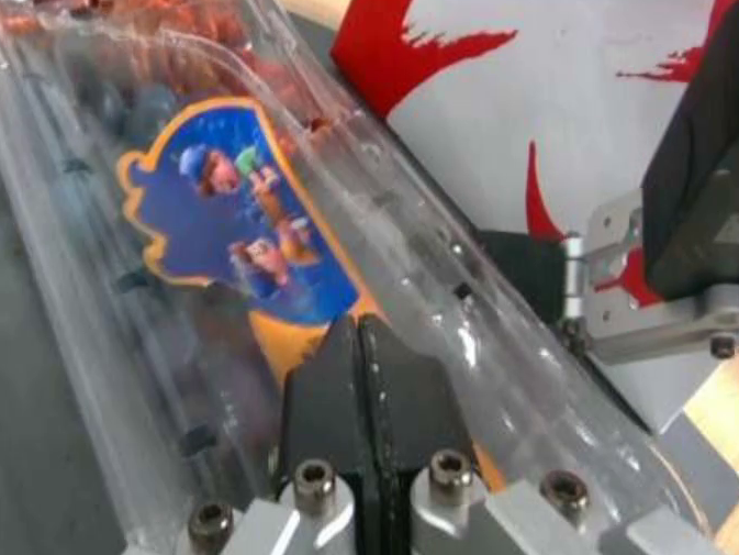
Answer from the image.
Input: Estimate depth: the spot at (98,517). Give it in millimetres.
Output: 109mm
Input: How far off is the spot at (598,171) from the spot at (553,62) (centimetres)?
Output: 5.1cm
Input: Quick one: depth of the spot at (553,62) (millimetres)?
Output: 304mm
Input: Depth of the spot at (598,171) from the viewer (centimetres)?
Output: 29.8cm
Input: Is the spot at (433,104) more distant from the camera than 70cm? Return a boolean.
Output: False
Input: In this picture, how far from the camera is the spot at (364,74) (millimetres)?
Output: 390mm
